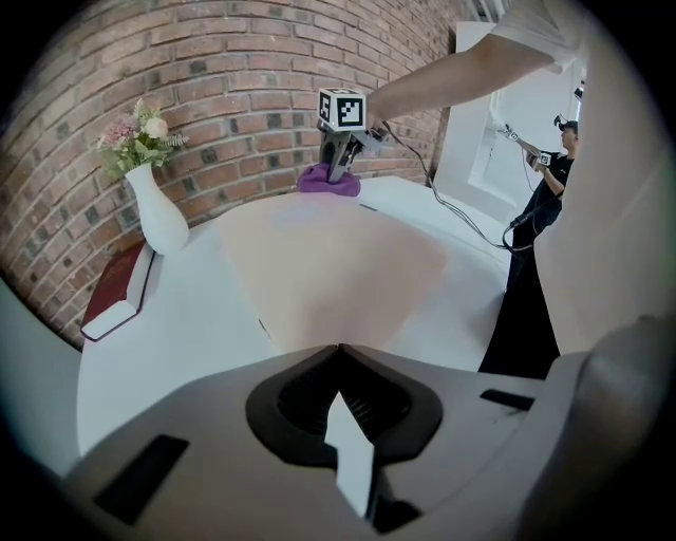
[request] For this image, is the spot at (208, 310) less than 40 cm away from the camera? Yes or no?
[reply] yes
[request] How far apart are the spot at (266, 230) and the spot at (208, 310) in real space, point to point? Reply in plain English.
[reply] Best guess: 14.5 cm.
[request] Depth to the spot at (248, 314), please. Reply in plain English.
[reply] That's 19.3 cm.
